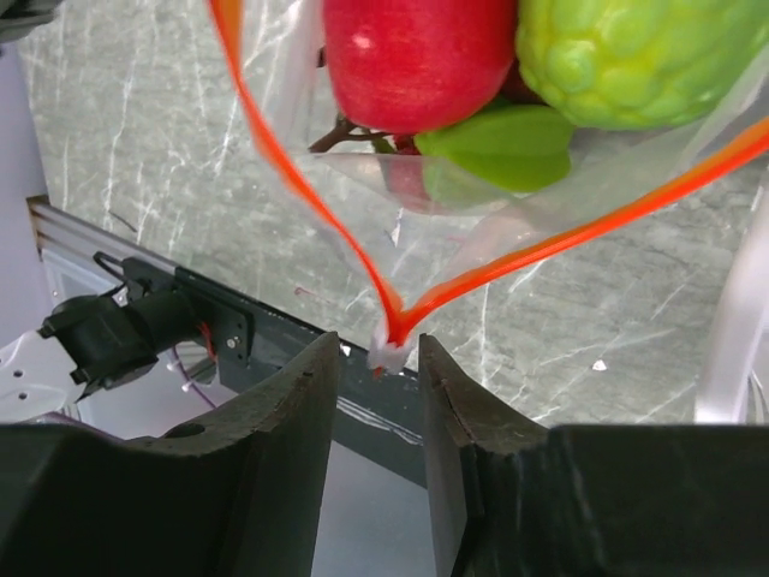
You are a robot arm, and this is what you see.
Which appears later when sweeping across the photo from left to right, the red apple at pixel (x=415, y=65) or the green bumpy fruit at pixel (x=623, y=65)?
the green bumpy fruit
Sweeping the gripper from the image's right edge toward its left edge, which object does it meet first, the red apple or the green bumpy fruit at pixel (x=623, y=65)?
the green bumpy fruit
